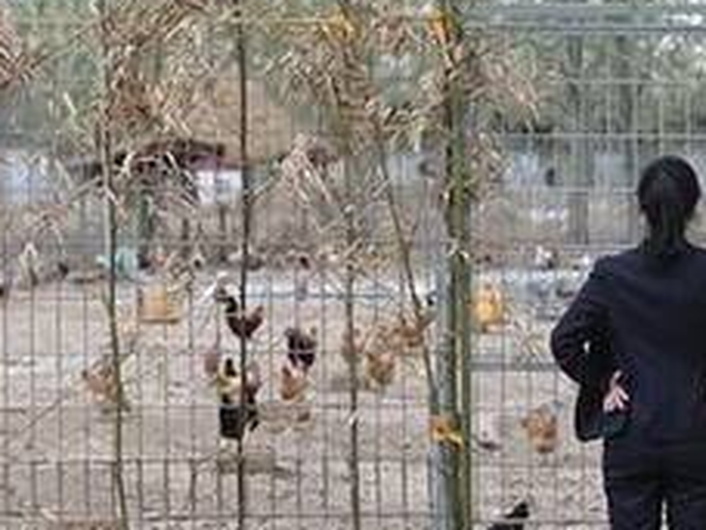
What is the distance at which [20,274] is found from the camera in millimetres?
7368

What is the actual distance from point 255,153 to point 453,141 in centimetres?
81

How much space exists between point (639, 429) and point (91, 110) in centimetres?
194

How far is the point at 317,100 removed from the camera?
698cm

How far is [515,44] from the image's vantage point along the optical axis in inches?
278

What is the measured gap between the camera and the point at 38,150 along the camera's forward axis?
7.22m

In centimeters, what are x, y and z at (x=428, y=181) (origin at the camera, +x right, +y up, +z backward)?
(24, 26, -710)

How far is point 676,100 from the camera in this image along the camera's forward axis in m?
7.43

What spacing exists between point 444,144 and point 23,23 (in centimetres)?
152

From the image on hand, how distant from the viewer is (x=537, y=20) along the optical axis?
23.0 feet

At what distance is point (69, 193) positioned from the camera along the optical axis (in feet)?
23.2

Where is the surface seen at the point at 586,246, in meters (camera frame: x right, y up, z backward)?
(0.79, 0.06, -7.60)

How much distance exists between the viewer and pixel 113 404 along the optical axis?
24.6 feet

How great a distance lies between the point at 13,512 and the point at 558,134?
4923 mm

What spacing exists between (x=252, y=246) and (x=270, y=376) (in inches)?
314

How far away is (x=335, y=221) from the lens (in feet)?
22.8

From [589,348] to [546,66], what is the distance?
0.96 metres

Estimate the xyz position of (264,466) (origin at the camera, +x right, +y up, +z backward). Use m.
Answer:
(-0.40, -0.92, -10.35)
